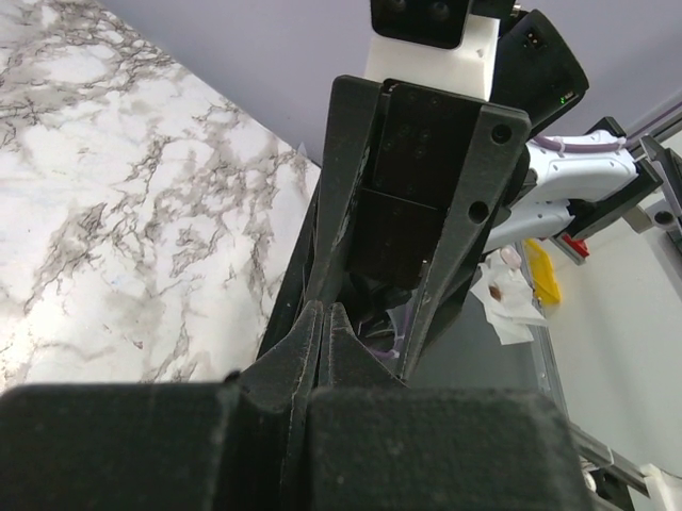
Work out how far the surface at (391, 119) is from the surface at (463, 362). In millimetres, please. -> 555 millimetres
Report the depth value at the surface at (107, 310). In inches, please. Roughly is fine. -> 14 inches
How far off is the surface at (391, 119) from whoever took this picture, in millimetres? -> 181 millimetres
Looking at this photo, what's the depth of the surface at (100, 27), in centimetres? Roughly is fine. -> 55 centimetres
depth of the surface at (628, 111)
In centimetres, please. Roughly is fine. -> 64 centimetres
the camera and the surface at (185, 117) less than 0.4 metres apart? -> No
